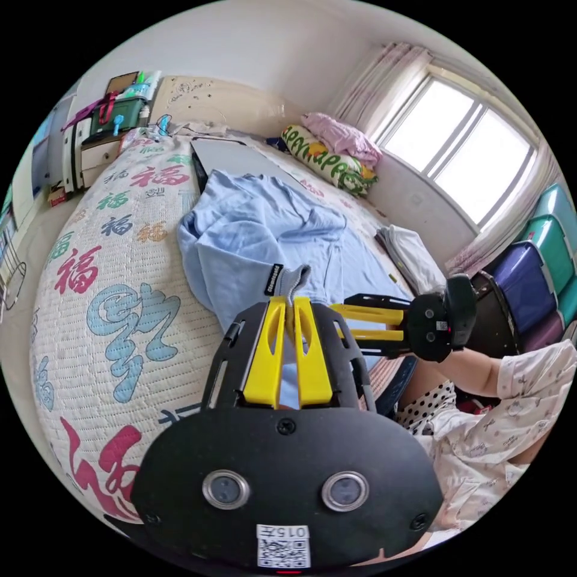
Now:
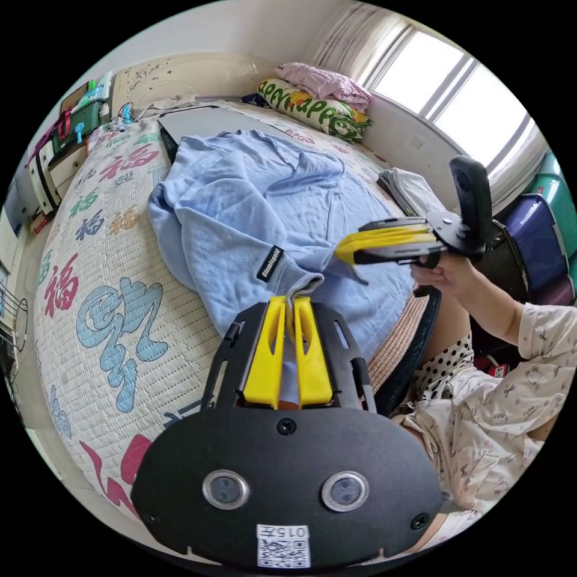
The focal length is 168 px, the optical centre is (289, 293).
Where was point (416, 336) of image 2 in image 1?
[396, 377]
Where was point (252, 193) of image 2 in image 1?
[268, 238]
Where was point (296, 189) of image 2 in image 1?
[303, 239]
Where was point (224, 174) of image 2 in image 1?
[247, 216]
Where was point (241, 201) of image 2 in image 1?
[259, 242]
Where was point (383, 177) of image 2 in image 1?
[380, 233]
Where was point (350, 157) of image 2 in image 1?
[353, 212]
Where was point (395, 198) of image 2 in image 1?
[389, 253]
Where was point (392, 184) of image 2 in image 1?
[387, 240]
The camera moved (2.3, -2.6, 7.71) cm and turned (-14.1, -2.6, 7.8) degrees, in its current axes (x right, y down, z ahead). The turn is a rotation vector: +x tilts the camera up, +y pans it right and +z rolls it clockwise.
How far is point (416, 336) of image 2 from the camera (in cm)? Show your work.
Same point in image 1: (396, 377)
Lens distortion: too large to triangulate
Estimated depth ≈ 48.6 cm
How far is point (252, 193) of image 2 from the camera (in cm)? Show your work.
Same point in image 1: (268, 238)
Lens distortion: too large to triangulate
Estimated depth ≈ 41.7 cm
